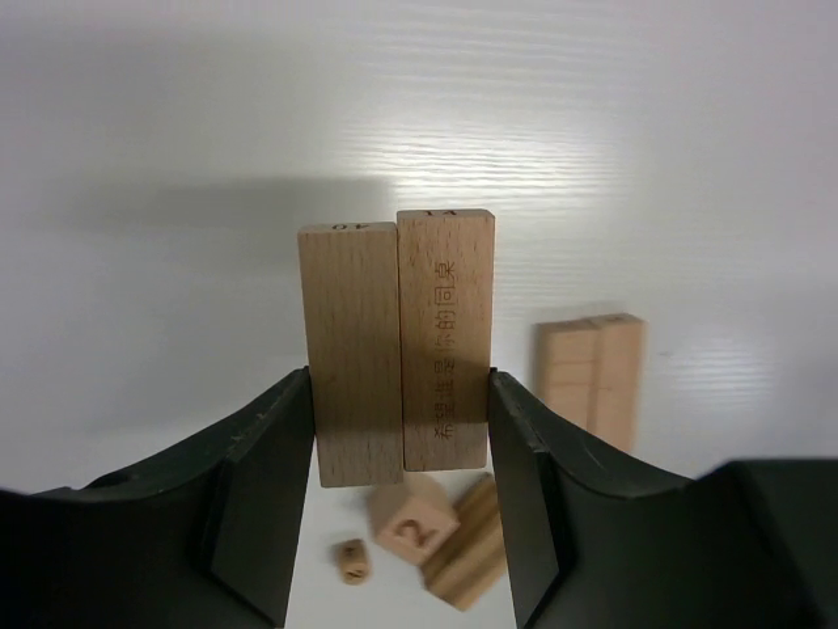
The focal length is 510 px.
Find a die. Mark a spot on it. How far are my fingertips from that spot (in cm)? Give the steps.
Where the fingertips would meet: at (400, 379), depth ≈ 14.9 cm
Die: at (411, 514), depth ≈ 23.4 cm
Ahead = object depth - fingertip depth = 23.4 - 14.9 = 8.5 cm
Right of the fingertips ≈ 0.1 cm
Down from the fingertips ≈ 7.3 cm
Total distance = √(ahead² + right² + down²) = √(8.5² + 0.1² + 7.3²) = 11.2 cm
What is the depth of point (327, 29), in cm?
19.3
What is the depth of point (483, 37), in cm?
20.5
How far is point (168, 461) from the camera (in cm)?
8.2
